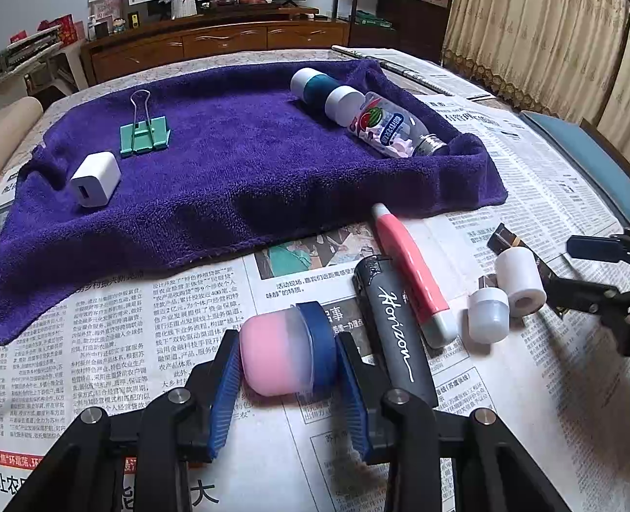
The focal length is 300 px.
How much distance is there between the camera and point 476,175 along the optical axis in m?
0.186

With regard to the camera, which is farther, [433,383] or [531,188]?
[531,188]

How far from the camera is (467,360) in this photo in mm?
130

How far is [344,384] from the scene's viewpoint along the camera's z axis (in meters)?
0.093

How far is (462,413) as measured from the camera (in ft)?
0.370

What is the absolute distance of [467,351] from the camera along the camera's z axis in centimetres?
13.3

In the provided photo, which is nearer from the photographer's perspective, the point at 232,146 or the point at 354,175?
the point at 354,175

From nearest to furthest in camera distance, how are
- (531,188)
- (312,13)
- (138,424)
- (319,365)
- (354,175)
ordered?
1. (138,424)
2. (319,365)
3. (354,175)
4. (531,188)
5. (312,13)

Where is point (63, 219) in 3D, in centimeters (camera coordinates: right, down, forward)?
(-16.8, -2.6, 14.8)

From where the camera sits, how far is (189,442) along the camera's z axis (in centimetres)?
5.7

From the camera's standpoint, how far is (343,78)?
29.7 cm

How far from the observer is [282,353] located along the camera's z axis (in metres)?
0.103

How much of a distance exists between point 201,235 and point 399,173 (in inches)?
4.44

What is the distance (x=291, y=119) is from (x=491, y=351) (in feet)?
0.769

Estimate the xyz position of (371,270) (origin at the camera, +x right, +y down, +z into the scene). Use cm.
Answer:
(2.8, 0.7, 14.4)

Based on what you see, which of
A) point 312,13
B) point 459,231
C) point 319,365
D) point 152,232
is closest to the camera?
point 319,365

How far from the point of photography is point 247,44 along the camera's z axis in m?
1.592

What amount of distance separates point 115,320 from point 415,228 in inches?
7.09

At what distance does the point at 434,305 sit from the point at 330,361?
0.193 feet

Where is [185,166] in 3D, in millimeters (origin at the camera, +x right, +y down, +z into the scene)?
(-92, -65, 193)

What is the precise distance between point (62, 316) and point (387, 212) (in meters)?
0.193

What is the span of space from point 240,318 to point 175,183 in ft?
0.357
